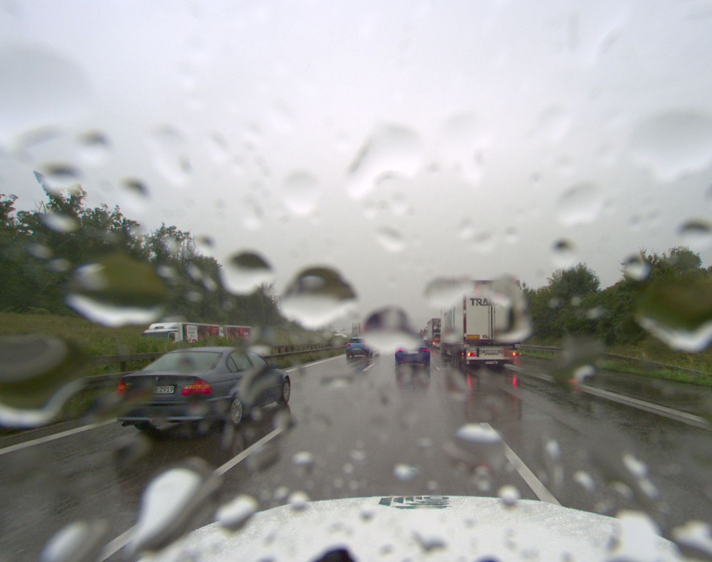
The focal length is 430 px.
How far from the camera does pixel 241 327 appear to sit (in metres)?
52.0

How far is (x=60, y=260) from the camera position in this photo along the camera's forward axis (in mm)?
70914

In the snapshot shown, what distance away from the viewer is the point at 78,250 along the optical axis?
2884 inches

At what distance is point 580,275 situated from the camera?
3388cm

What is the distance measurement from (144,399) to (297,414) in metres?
2.87

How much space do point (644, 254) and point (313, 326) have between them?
155 feet

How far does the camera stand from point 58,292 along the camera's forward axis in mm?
61648

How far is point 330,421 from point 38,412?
5.37 metres

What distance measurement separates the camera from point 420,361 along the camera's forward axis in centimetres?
1990

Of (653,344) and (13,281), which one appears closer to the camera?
(653,344)

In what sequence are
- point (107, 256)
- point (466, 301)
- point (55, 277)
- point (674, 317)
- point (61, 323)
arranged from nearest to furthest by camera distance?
point (466, 301)
point (674, 317)
point (61, 323)
point (55, 277)
point (107, 256)

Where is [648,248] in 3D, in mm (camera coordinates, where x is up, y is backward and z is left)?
(2003, -24543, -17899)

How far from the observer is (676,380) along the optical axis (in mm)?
12660

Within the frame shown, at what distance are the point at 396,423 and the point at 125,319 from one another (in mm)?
70901

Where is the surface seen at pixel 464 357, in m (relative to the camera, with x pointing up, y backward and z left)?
(-3.40, -18.70, -4.98)

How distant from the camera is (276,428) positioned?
718cm

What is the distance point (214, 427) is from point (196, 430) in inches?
10.1

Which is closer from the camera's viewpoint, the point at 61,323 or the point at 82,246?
the point at 61,323

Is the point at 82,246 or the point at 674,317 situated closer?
the point at 674,317

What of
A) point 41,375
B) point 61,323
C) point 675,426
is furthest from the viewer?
point 61,323

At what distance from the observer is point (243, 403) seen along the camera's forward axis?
24.0ft

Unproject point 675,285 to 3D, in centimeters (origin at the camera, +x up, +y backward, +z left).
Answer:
(-18, -2249, -1827)

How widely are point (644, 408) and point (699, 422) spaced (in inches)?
57.3
